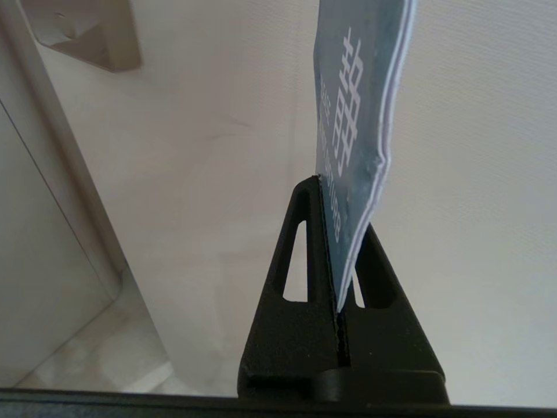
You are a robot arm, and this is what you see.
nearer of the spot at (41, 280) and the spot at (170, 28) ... the spot at (170, 28)
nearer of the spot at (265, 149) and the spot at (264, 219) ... the spot at (265, 149)
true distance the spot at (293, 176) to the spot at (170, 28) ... 12.2 centimetres
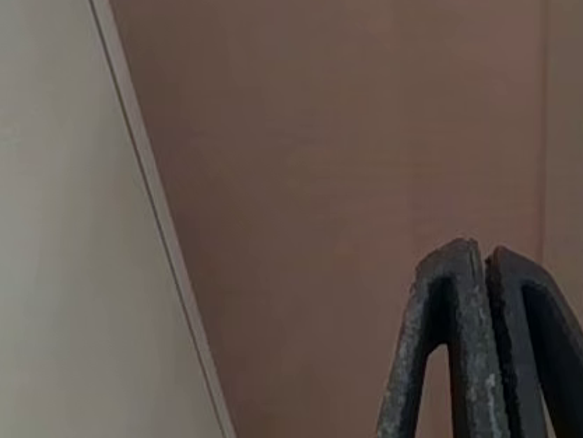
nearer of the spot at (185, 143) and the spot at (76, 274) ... the spot at (76, 274)
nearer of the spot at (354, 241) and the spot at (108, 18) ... the spot at (108, 18)
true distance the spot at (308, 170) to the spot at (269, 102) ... 7.2 centimetres
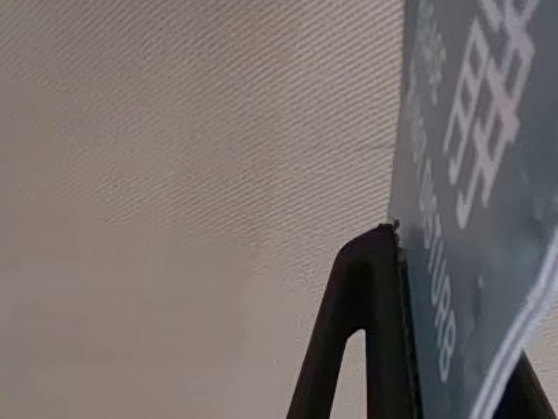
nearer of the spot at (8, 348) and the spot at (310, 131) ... the spot at (310, 131)
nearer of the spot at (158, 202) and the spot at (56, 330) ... the spot at (158, 202)
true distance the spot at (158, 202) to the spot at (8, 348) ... 14.7 centimetres
